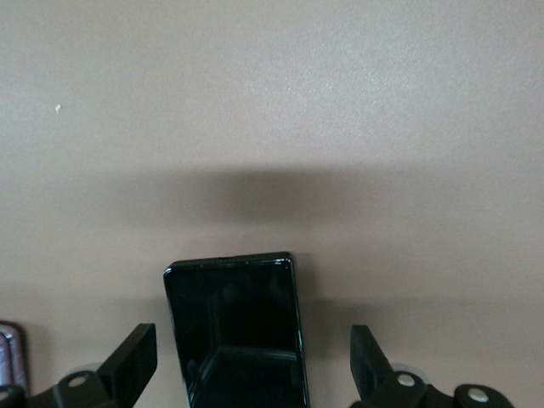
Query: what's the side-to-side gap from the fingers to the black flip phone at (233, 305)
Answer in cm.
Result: Left: 1.1 cm.
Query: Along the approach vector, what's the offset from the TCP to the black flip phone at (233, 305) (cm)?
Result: Approximately 0.9 cm.
